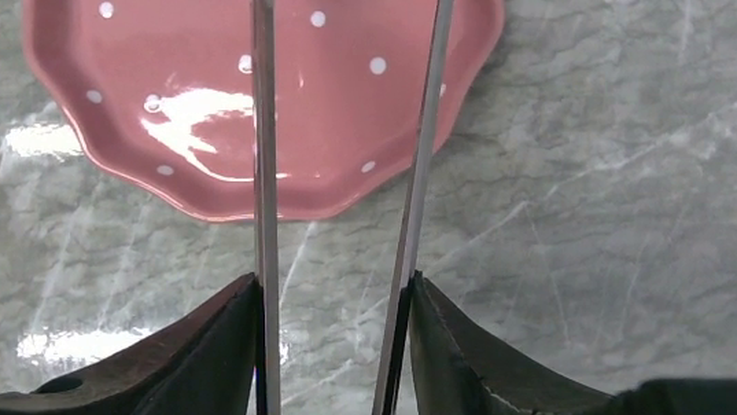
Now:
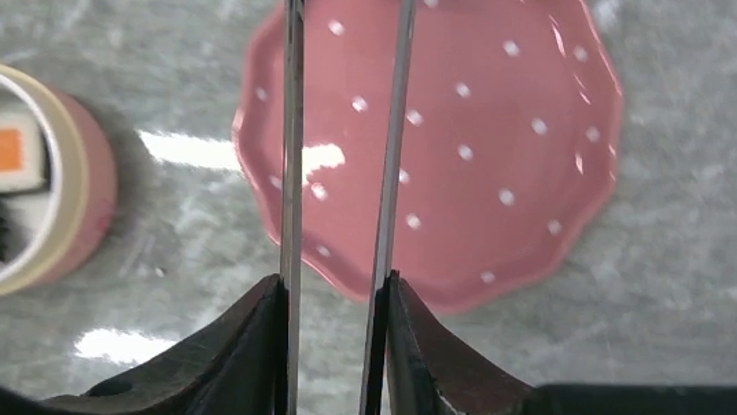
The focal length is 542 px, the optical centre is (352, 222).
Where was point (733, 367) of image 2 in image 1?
[686, 228]
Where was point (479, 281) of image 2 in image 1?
[358, 173]
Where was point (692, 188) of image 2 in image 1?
[607, 19]
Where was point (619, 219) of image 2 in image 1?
[523, 71]
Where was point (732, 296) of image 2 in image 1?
[674, 143]
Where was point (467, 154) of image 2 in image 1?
[321, 21]
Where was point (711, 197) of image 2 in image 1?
[632, 25]
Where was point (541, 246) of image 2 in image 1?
[427, 118]
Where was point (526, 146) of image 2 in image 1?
out of view
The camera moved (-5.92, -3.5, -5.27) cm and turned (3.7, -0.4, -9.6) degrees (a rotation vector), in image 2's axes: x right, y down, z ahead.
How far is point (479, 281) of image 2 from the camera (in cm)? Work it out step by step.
In image 1: (358, 173)
Lens distortion: small
Corrected for the turn = (358, 173) rotated by (-3.7, 0.4, 9.6) degrees = (367, 210)
Shift in x = 367 − 479 = -112 px
Pixels from centre = 367 − 352 = 15 px
Depth = (focal length × move right − pixels from centre × move ahead) / shift = (542 × (-5.92) − 15 × (-5.27)) / (-112) = (-3208.64 − (-79.05)) / (-112) = -3129.59 / (-112) = 27.9 cm
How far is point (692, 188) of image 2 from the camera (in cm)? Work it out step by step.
In image 1: (607, 19)
Lens distortion: small
Corrected for the turn = (607, 19) rotated by (-3.7, 0.4, 9.6) degrees = (634, 102)
Shift in y = 102 − 188 = -86 px
Pixels from centre = 102 − 222 = -120 px
Depth = (focal length × move down − pixels from centre × move ahead) / shift = (542 × (-3.5) − (-120) × (-5.27)) / (-86) = (-1897 − 632.4) / (-86) = -2529.4 / (-86) = 29.4 cm
